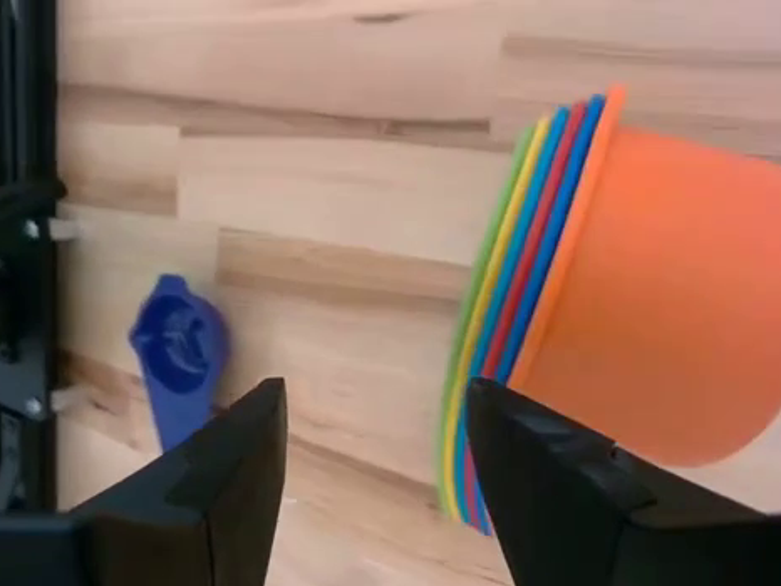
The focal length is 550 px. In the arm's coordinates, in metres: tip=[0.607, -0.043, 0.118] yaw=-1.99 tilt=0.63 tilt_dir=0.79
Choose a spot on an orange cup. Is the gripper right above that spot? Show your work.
Orange cup: at (681, 318)
Where the gripper would land: (455, 357)
Error right in the image ≈ 0.048 m
Error up in the image ≈ 0.014 m
Image right, in the arm's axes = (cos(yaw), sin(yaw)) = (cos(-1.99), sin(-1.99)) = (-0.407, -0.913)
Image up, in the arm's axes = (-sin(yaw), cos(yaw)) = (0.913, -0.407)
Move = error right × image right + error up × image up = 0.048 × (-0.407, -0.913) + 0.014 × (0.913, -0.407) = (-0.007, -0.050) m
New position = tip + move = (0.607, -0.043) + (-0.007, -0.050) = (0.600, -0.093) m
Distance to move = √((-0.007)² + (-0.050)²) = 0.050 m
Lined up (within 0.02 m)? 0.050 ≥ 0.02, so no
